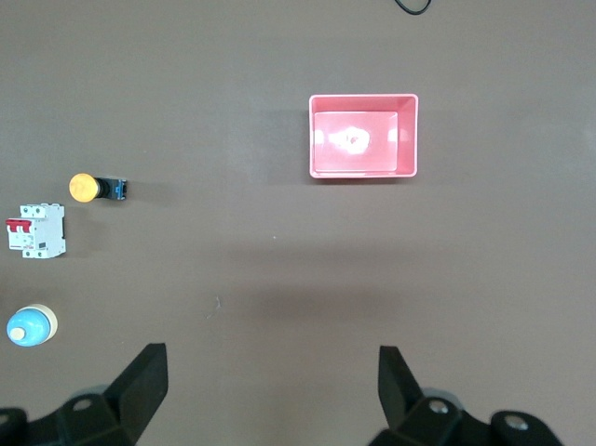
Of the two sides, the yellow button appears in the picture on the left.
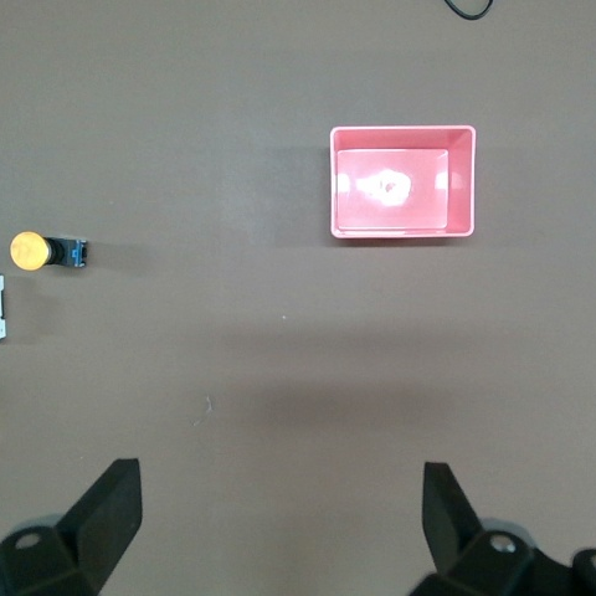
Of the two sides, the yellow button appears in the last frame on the left.
